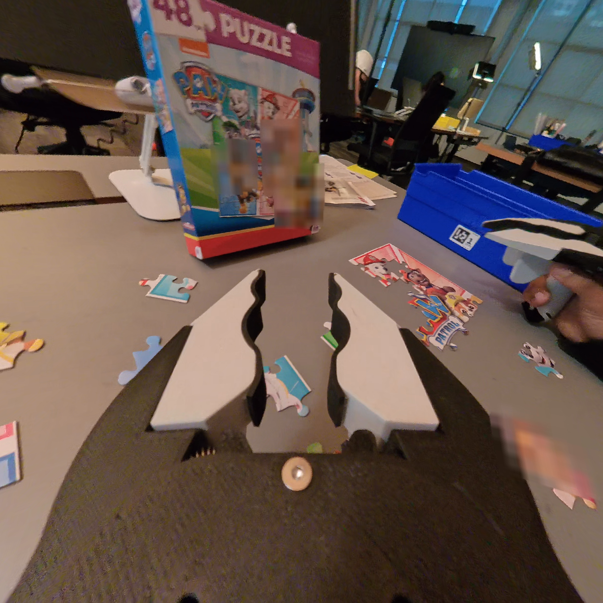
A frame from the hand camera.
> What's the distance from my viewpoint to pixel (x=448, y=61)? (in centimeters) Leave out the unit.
469
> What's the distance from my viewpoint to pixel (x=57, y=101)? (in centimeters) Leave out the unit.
134
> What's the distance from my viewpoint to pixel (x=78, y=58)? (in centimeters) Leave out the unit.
21
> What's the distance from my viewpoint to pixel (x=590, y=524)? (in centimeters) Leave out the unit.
18
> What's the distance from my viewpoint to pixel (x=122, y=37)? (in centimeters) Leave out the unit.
22
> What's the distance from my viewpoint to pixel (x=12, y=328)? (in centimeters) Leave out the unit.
19
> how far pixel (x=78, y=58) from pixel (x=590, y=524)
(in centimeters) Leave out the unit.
53
